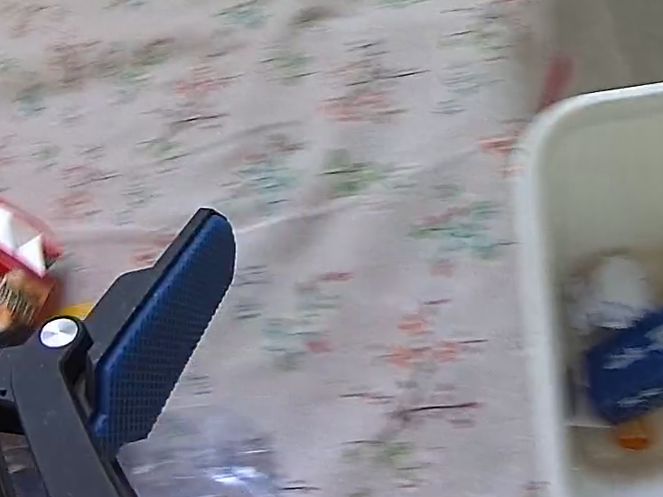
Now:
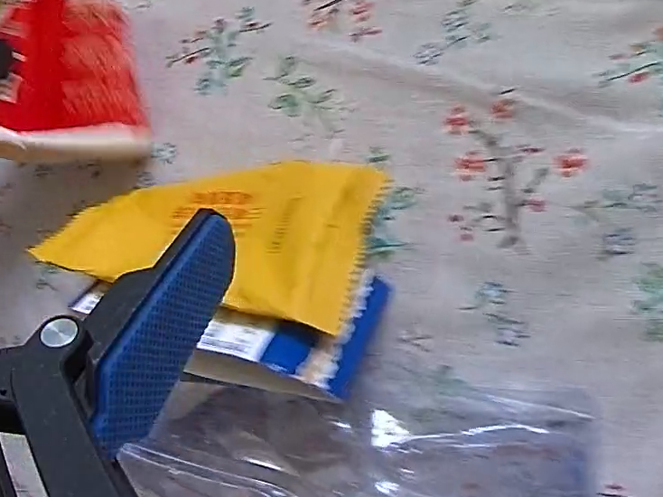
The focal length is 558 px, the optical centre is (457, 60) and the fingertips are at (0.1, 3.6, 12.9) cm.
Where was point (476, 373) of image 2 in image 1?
[187, 418]
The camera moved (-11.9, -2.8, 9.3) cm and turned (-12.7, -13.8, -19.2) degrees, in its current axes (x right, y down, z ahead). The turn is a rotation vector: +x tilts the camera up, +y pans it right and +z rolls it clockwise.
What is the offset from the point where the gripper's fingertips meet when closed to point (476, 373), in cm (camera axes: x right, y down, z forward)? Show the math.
In image 1: (187, 418)
Lens distortion: too large to triangulate
Depth ≈ 16.5 cm
Right of the camera ≈ 0.6 cm
Down from the camera ≈ 10.4 cm
Offset = (right, down, depth) - fingertips = (0.6, 10.4, 16.5) - (0.1, 3.6, 12.9) = (0.5, 6.8, 3.6) cm
Between the fingers? no
